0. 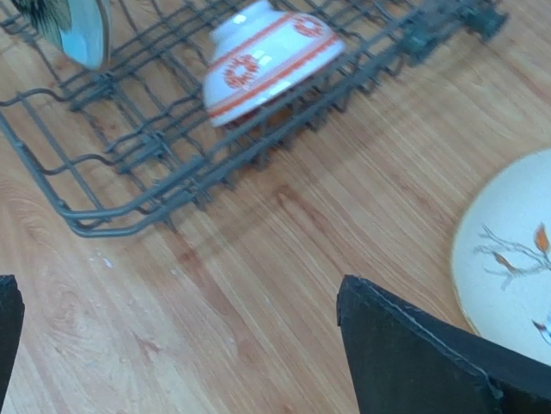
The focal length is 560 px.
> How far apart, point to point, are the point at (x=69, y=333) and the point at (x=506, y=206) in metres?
0.341 meters
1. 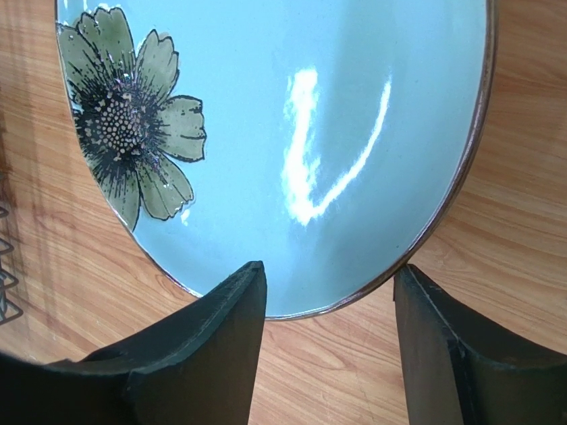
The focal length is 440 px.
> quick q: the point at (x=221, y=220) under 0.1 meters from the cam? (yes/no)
no
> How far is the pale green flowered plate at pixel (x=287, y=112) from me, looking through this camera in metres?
0.178 meters
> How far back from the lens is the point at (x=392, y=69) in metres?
0.148 meters
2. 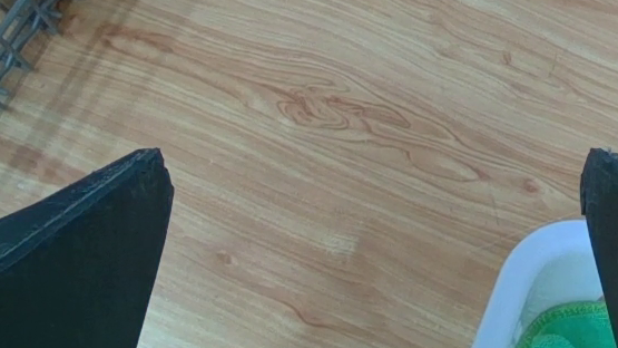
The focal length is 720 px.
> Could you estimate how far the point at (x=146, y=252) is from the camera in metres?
0.142 meters
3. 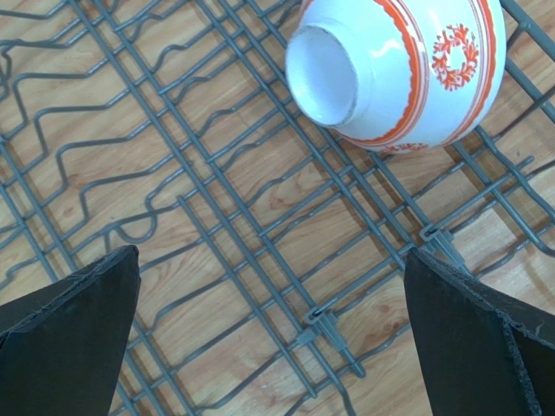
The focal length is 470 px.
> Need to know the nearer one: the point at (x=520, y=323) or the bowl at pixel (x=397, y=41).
the point at (x=520, y=323)
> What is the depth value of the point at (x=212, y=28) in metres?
0.318 meters
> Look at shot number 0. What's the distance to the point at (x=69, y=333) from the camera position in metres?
0.401 meters
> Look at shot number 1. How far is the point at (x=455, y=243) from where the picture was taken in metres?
0.163 meters
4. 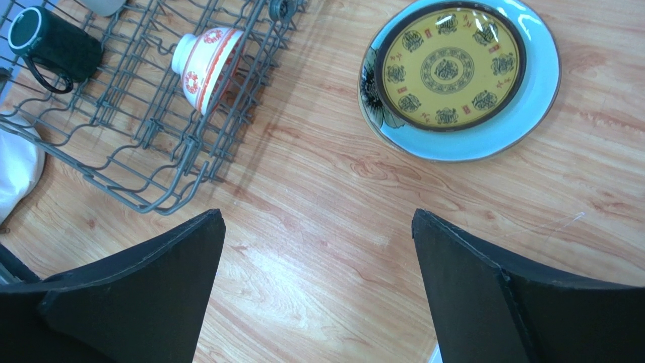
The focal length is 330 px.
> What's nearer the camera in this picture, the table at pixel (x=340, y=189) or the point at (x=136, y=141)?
the table at pixel (x=340, y=189)
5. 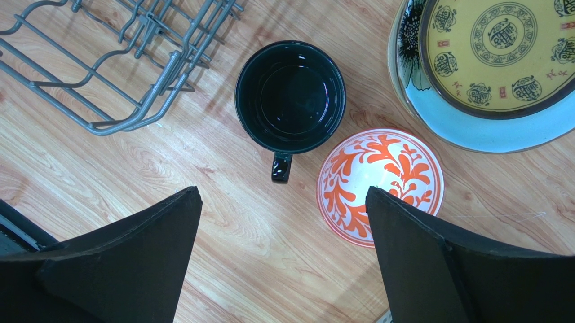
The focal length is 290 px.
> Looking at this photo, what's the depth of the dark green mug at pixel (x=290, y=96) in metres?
0.306 meters
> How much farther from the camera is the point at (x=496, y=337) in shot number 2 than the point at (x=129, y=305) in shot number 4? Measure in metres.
0.222 meters
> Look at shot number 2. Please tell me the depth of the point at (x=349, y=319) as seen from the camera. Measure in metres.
0.411 meters
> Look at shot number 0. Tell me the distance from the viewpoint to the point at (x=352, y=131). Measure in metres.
0.483 meters
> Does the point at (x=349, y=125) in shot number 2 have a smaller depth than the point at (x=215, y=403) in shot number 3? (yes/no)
no
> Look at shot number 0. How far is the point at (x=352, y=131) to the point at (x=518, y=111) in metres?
0.135 meters
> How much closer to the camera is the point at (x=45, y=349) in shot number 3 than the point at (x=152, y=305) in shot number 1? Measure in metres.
0.199 meters
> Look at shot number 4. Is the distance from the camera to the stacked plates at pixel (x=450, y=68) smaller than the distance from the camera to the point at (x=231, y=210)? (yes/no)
yes
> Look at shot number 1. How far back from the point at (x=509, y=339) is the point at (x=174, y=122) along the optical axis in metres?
0.135 meters
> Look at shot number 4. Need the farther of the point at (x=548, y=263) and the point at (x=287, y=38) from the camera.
the point at (x=287, y=38)
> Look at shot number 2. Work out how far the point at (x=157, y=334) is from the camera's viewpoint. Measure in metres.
0.419 meters
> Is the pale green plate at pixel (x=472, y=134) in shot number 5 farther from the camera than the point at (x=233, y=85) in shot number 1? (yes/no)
yes
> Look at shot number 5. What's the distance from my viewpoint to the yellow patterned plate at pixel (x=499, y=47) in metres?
0.262 meters
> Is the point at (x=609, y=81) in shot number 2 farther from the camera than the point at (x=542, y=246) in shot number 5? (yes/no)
yes
